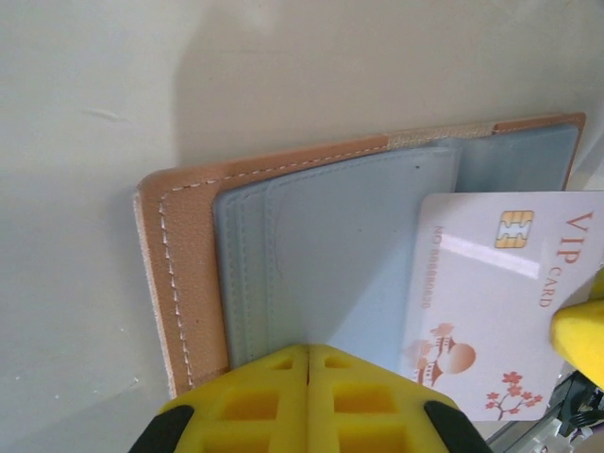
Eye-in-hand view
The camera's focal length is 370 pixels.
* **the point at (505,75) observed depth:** 0.109 m
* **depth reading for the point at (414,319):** 0.113 m
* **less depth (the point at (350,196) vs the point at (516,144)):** the point at (350,196)
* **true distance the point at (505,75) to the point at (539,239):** 0.049 m
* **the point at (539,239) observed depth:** 0.103 m
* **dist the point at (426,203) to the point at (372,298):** 0.029 m
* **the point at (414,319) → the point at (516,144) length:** 0.063 m
